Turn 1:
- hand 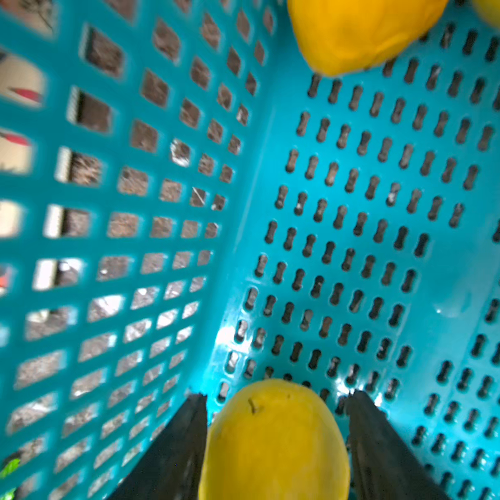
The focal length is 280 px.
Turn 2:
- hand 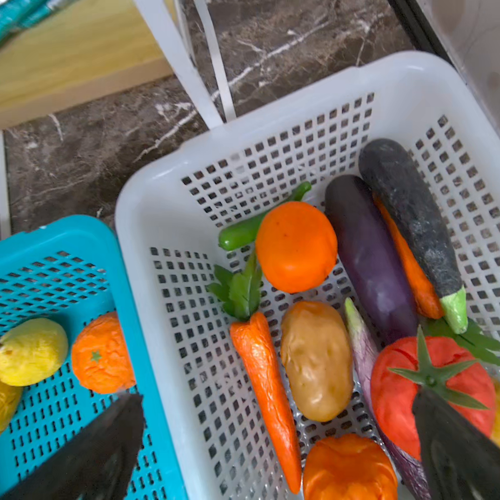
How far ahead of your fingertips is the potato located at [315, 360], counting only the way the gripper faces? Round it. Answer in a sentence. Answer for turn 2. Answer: I'd say 9 centimeters.
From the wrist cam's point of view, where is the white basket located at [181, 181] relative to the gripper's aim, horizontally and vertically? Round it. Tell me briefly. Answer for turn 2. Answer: 7 centimeters left and 3 centimeters up in the gripper's frame.
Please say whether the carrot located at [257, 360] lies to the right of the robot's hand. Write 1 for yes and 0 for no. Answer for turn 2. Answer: 0
